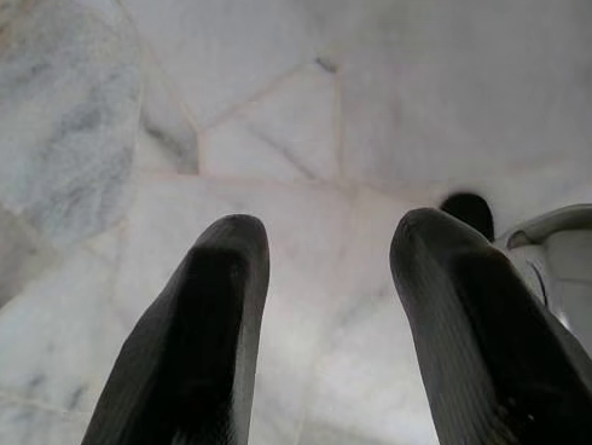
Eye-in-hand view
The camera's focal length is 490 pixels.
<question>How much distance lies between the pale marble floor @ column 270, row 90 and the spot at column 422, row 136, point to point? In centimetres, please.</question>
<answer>21.8 cm</answer>
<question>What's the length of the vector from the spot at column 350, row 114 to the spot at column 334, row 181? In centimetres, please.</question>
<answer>9.5 cm</answer>
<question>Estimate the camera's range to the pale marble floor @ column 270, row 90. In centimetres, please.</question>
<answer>68.0 cm</answer>
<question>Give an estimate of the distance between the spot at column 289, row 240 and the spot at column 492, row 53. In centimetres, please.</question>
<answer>36.3 cm</answer>
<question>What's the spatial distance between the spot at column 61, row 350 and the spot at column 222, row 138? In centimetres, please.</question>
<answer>42.6 cm</answer>
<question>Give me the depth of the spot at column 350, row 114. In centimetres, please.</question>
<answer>66.1 cm</answer>
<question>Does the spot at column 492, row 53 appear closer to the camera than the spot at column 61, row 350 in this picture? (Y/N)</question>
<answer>Y</answer>
